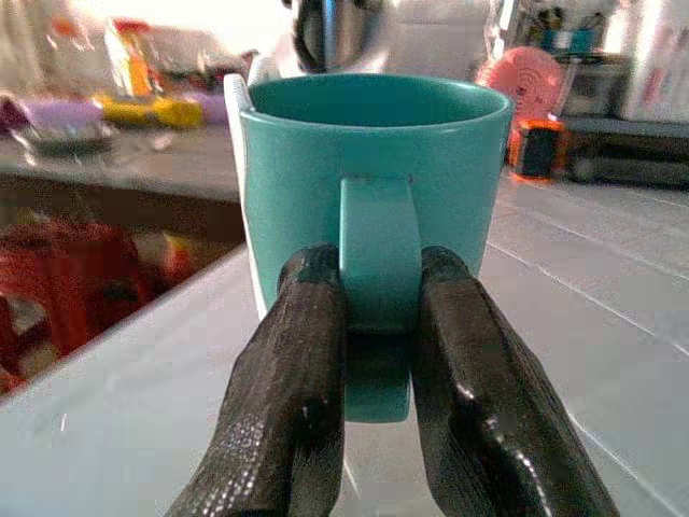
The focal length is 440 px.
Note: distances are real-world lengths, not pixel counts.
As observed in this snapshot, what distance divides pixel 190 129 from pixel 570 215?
812 mm

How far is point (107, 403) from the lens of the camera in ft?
0.646

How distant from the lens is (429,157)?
0.098 metres

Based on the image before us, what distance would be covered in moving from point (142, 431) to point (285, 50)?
0.949m

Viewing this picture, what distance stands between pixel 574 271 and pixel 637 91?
48.1 cm

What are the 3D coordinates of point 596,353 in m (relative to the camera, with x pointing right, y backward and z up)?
(0.145, -0.249, -0.059)

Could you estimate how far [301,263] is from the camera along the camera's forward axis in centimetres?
8.5

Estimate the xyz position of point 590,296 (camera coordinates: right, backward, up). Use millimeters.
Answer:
(177, -312, -33)

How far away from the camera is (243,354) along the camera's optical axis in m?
0.066

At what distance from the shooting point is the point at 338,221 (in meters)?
0.102

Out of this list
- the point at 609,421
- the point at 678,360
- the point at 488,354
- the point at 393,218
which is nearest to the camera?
the point at 488,354

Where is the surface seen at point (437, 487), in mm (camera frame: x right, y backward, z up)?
(15, -70, -39)

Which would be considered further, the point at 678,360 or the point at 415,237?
the point at 678,360

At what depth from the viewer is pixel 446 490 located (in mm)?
67

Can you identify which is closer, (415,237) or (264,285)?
(415,237)

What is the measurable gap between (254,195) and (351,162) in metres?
0.033

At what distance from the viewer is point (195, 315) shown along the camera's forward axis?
27.0cm

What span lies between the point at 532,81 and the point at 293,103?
628 mm

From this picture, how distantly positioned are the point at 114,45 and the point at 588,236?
1316 mm

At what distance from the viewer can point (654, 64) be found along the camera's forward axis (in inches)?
25.17

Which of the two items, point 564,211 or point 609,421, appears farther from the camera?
point 564,211

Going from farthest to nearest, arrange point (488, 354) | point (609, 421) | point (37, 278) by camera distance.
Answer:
point (37, 278)
point (609, 421)
point (488, 354)

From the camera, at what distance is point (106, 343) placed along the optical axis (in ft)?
0.786
